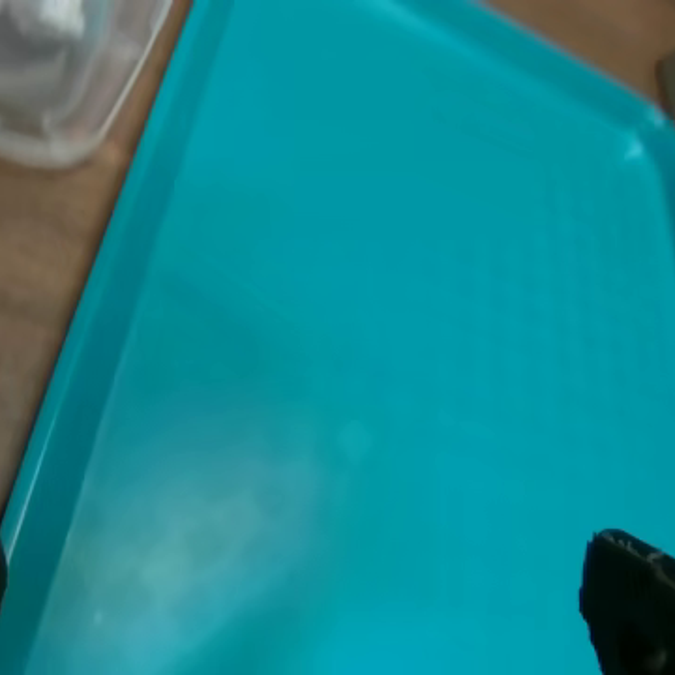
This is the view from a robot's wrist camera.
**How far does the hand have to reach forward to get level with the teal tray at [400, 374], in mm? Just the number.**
129

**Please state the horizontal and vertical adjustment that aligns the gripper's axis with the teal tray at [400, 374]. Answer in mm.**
39 to the right, then 40 down

